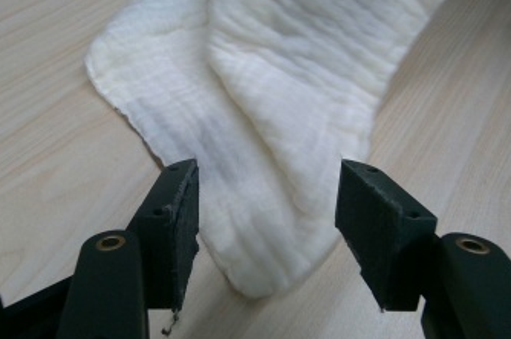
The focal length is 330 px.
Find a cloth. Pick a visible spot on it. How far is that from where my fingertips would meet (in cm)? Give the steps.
Where the fingertips would meet: at (268, 187), depth ~ 11.4 cm
Cloth: at (253, 211), depth ~ 14.9 cm
Forward = object depth - fingertip depth = 14.9 - 11.4 = 3.5 cm
Right of the fingertips ~ -0.4 cm
Down from the fingertips ~ 1.3 cm
Total distance = sqrt(forward**2 + right**2 + down**2) = sqrt(3.5**2 + (-0.4)**2 + 1.3**2) = 3.8 cm
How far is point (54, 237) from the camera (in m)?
0.138
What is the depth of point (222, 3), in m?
0.196
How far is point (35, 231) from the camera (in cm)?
13.9
